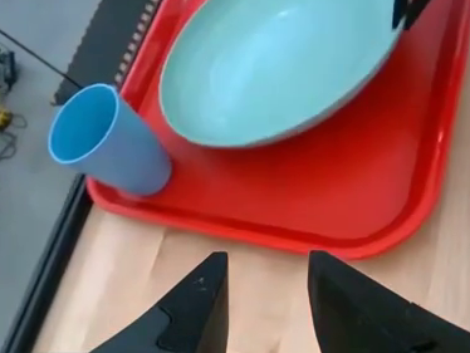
farther from camera: the teal plate at pixel (284, 43) or the red tray at pixel (332, 191)? Answer: the teal plate
What's the distance to the blue cup at pixel (103, 141) from the camera position? A rough figure will do. Don't use digits. Answer: thirty-two centimetres
Do you know how wide the blue cup at pixel (103, 141) is? A rough figure will do. Don't use digits. Answer: seven centimetres
So how long's the blue cup at pixel (103, 141)? A rough figure will do. Don't use digits. Answer: eleven centimetres
